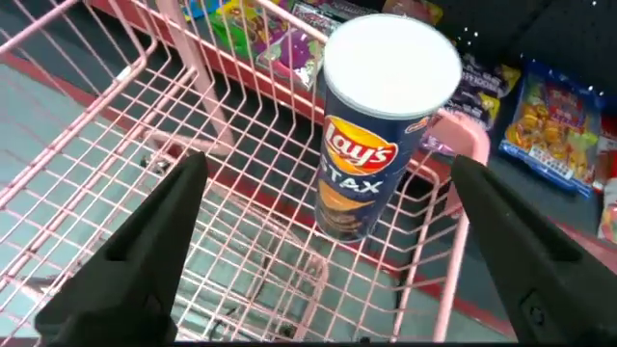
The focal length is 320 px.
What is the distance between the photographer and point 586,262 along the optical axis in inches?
3.06

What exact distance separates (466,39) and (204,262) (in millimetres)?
872

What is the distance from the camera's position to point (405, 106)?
0.15 m

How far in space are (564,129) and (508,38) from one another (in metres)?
0.20

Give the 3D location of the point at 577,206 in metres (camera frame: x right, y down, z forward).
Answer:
(0.440, 0.041, 0.512)

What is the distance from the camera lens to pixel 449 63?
0.16 metres

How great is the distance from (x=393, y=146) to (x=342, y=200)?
3.21 inches

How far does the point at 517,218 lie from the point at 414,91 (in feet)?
0.28

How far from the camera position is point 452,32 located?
62.3 cm

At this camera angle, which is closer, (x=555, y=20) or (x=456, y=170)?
(x=456, y=170)

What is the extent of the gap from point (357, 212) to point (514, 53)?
57.1 cm

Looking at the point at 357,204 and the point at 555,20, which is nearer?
the point at 357,204

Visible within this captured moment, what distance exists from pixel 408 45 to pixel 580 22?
0.57m

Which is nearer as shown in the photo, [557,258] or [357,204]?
[557,258]

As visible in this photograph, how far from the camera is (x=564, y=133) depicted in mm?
538

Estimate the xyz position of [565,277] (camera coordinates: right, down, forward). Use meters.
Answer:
(0.060, 0.023, 0.074)

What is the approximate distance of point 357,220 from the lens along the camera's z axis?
10.76 inches

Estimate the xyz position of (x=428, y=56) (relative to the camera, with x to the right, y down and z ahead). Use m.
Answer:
(0.063, -0.066, 0.165)

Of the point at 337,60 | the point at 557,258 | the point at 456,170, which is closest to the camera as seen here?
the point at 557,258

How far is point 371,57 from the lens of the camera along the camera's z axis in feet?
0.54

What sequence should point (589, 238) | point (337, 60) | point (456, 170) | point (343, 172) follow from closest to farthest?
point (456, 170) → point (337, 60) → point (343, 172) → point (589, 238)

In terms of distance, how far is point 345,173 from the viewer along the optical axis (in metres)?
0.21

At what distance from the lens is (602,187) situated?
528 mm
